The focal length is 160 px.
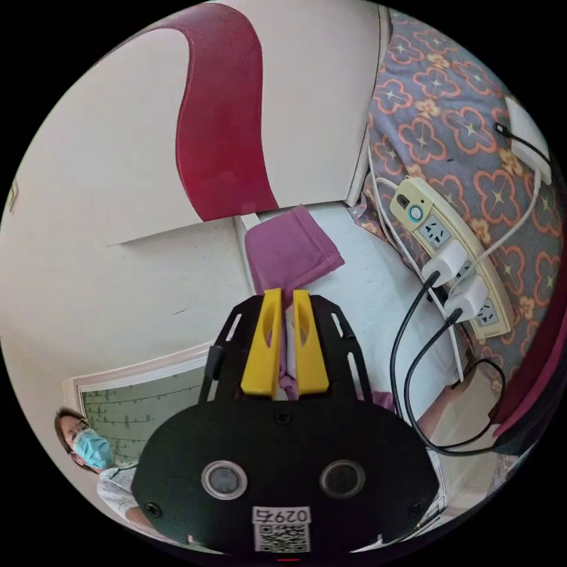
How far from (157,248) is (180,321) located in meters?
0.409

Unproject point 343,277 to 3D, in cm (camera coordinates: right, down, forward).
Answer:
(8.8, -1.4, 23.5)

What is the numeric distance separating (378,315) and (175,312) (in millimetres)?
680

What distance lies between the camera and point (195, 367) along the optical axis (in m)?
0.908

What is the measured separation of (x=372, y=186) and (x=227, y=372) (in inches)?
13.29

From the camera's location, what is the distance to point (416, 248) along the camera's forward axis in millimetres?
215

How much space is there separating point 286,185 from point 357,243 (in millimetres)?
160

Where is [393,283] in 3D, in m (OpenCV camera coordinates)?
(0.178, -0.006, 0.233)

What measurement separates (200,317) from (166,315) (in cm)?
15.4

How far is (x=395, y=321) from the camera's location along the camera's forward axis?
0.656ft

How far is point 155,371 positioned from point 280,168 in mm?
1289

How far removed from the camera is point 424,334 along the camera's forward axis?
18.6 centimetres

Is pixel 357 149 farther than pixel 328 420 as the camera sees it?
Yes

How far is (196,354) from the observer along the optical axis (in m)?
0.920

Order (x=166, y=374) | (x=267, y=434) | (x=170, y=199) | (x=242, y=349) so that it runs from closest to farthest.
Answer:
(x=267, y=434) < (x=242, y=349) < (x=170, y=199) < (x=166, y=374)

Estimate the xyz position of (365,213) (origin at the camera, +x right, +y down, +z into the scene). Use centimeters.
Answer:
(16.5, -15.0, 29.2)

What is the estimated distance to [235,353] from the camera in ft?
0.234

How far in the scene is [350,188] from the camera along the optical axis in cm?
29.1

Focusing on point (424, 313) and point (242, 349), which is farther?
point (424, 313)

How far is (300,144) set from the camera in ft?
0.634

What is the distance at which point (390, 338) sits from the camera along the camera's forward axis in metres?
0.188

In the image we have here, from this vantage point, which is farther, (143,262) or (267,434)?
(143,262)

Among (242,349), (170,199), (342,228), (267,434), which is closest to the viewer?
(267,434)
